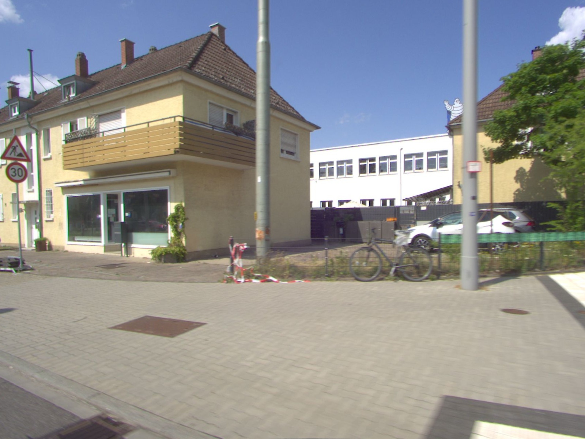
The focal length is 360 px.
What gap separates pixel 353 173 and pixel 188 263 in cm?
3751

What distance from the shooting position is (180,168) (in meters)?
13.0

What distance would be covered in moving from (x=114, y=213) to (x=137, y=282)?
9414mm

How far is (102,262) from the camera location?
12.8 m

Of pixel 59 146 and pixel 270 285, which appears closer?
pixel 270 285

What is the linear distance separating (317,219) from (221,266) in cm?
1196

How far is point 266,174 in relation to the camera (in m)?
8.83

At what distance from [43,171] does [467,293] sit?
787 inches

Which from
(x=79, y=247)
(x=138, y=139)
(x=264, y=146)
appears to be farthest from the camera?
(x=79, y=247)

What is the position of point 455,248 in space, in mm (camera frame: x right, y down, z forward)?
(4270, 722, 9172)

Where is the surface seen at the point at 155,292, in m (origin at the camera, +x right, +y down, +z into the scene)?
(-2.75, 1.42, 7.35)

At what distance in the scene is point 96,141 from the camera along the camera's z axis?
14.1 metres

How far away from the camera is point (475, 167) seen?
651 centimetres

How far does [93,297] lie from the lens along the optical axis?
710 centimetres

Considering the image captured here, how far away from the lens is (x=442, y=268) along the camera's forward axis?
783cm

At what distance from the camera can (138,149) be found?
12.6 m

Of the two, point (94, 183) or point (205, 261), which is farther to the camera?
point (94, 183)

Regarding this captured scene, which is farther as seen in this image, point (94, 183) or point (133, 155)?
point (94, 183)

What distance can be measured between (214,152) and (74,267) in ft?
18.6

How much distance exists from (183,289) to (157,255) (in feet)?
17.0

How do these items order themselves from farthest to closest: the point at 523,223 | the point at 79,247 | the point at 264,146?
the point at 79,247 > the point at 523,223 > the point at 264,146

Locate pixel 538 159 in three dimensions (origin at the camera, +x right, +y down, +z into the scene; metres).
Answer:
(12.37, -2.90, 17.49)

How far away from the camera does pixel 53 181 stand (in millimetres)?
17954
